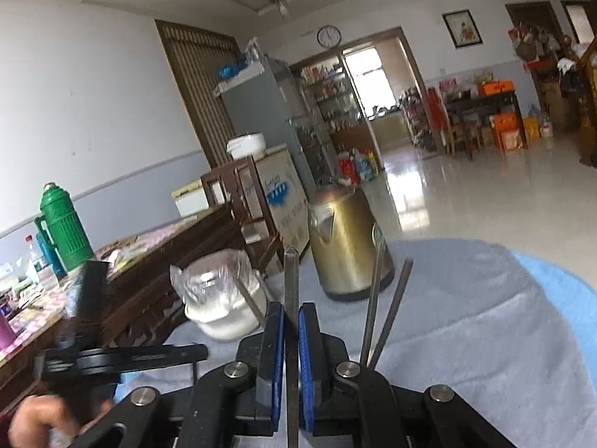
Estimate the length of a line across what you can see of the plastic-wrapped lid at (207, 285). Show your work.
Real span ≈ 16.0 cm
Edges: (178, 294), (252, 272)
Apparent span = √((252 − 178)² + (294 − 272)²) = 77 px
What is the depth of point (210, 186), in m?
1.822
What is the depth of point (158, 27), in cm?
227.8
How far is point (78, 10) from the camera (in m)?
1.450
